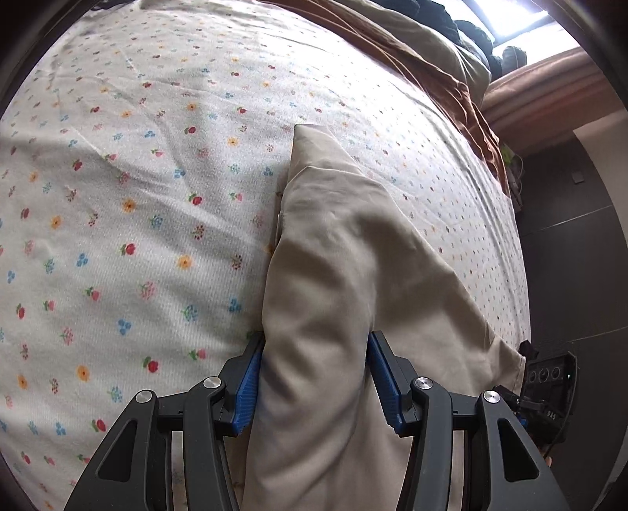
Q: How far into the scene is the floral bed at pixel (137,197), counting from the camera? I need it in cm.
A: 9
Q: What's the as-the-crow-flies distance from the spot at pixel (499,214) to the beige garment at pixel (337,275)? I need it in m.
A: 0.51
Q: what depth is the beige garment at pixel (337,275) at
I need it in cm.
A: 10
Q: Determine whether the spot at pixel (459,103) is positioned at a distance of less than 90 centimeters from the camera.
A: yes
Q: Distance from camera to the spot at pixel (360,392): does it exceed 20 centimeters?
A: no
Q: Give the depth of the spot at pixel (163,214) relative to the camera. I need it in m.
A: 0.10
